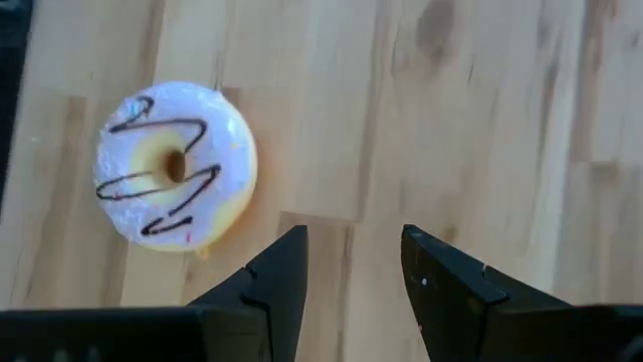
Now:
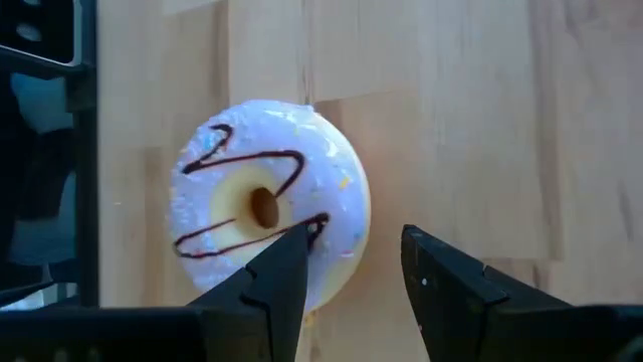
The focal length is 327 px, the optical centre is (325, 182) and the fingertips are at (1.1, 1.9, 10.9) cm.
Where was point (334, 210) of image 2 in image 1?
[225, 164]
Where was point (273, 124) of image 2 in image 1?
[186, 98]
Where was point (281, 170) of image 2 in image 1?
[189, 133]
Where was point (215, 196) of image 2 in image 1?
[135, 152]
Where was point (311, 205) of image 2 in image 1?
[209, 160]
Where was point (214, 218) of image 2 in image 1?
[133, 169]
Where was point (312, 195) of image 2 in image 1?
[210, 153]
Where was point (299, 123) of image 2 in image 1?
[207, 100]
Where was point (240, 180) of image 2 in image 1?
[157, 141]
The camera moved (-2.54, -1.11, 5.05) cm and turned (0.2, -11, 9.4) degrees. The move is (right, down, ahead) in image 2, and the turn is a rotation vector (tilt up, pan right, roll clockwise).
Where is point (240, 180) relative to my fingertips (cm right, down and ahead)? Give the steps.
Same point in image 1: (157, 141)
Lens distortion: too large to triangulate
Depth: about 11.8 cm
Right of the camera = (x - centre x) * depth / focal length = (240 - 325) * 11.8 / 327 = -3.1 cm
Down from the camera = (y - centre y) * depth / focal length = (180 - 182) * 11.8 / 327 = -0.1 cm
Offset = (right, down, depth) - fingertips = (-3.1, -0.1, 11.8) - (1.1, 1.9, 10.9) = (-4.2, -2.0, 0.9) cm
Between the fingers? maybe
